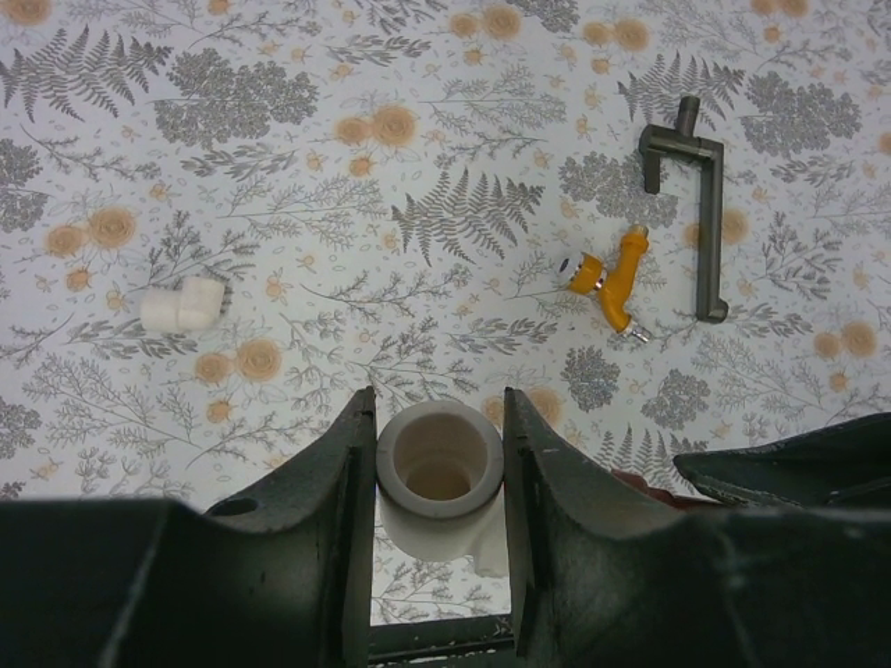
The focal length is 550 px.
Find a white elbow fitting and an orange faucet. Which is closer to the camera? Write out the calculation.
White elbow fitting: pixel (187, 309), depth ≈ 45.5 cm
Orange faucet: pixel (586, 272), depth ≈ 50.2 cm
Compare the depths: 45.5 < 50.2
Closer: white elbow fitting
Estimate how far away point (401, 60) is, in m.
0.557
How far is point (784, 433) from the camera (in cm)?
54.1
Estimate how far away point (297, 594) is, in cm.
6.1
